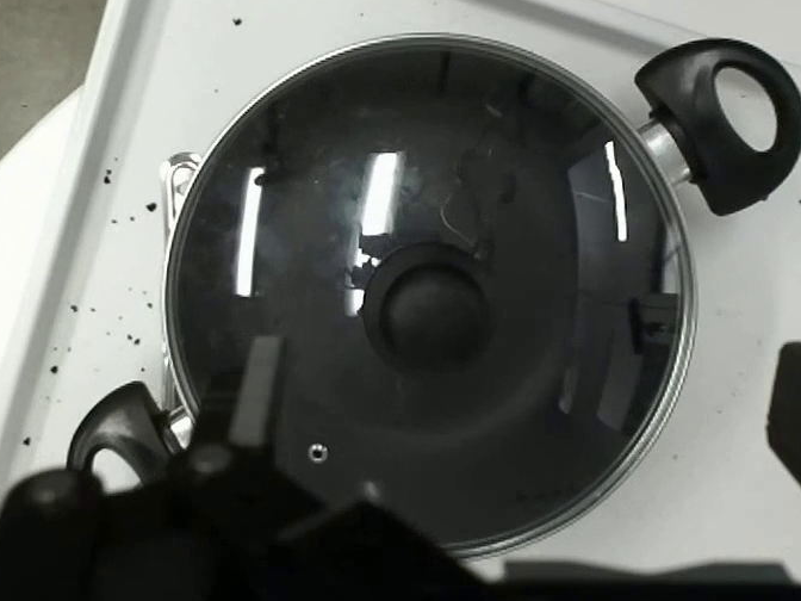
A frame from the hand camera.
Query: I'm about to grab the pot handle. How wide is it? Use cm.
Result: About 5.8 cm, judging by the image.
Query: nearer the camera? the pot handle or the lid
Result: Pretty sure it's the pot handle.
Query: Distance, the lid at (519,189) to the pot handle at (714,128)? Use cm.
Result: About 10.4 cm apart.
